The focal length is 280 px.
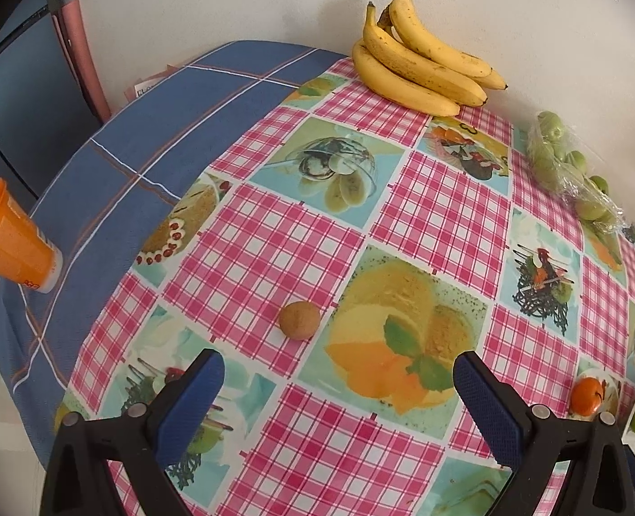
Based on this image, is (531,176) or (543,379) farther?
(531,176)

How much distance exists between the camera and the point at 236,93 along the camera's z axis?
1.043ft

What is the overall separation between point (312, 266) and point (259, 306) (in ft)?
0.159

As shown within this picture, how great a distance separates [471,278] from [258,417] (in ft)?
0.635

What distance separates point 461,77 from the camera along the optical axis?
249mm

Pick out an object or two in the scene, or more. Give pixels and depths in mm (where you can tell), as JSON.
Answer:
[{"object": "orange cup", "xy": [10, 240]}, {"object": "small brown round fruit", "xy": [299, 319], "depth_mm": 167}]

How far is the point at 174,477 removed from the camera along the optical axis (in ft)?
0.425

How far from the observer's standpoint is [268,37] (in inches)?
16.23

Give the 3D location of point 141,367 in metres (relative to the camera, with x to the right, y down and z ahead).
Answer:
(-0.134, 0.079, 0.166)

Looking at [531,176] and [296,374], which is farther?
[531,176]

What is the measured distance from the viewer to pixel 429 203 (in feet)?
0.769

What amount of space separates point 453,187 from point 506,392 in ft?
0.730

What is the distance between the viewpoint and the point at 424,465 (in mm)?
139

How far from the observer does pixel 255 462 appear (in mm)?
141

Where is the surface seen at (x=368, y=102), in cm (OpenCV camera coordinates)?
(6.1, -19.7, 30.6)

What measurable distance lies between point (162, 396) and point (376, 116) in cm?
32.7

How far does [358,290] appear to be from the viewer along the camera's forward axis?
197 mm
